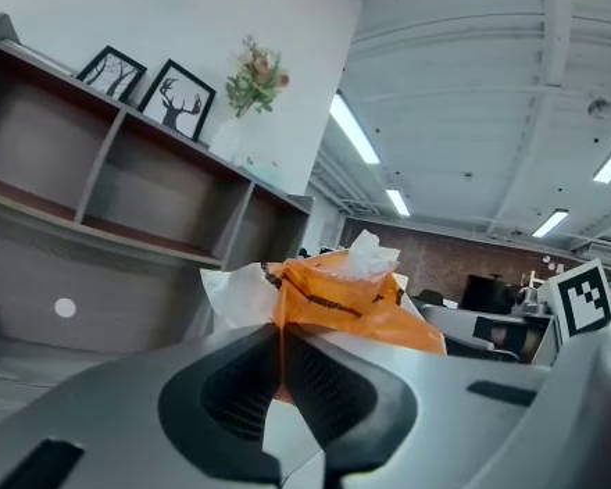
> The spot at pixel [403, 218] is how far from the camera? Measure in cm.
Approximately 533.9cm
> Please estimate how far the spot at pixel [282, 317] lies from the orange wrapper at [352, 296]. Measure in cm.
Approximately 4.3cm
> camera to the orange wrapper at [352, 296] distance pls
Measure in cm.
Approximately 12.7cm
> does the camera sit more than 75cm from the spot at pixel [134, 184]
(yes/no)
No
> I'm wondering how far the spot at pixel [427, 204] is from the spot at pixel [207, 134]. Measure in cm.
Approximately 487.5cm
> the spot at pixel [207, 134] or the spot at pixel [345, 82] nearer to camera
The spot at pixel [207, 134]
